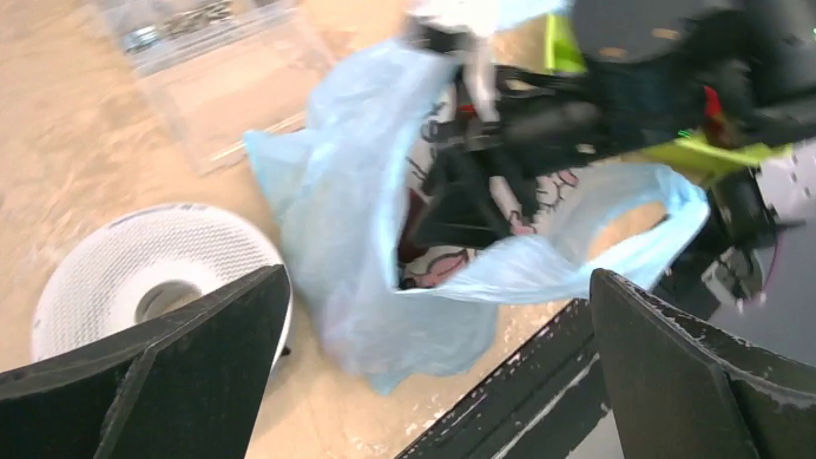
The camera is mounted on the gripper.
Question: Say whether the arm needs to shift left or right to align with the plastic bag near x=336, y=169. Use a full sentence.
Answer: The plastic bag lies to the gripper's left.

Question: The plastic bag: how far in front of the fingers, along the direction the hand points in mm? Use a full sentence.
Answer: The fingertips would come level with the plastic bag after a forward move of 183 millimeters.

Question: I need to center on the white perforated disc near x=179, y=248. Shift left or right? Use a full sentence.
Answer: To line up with the white perforated disc, the gripper must shift left.

Question: After going 100 millimeters forward, am I still short of the white perforated disc?
Answer: yes

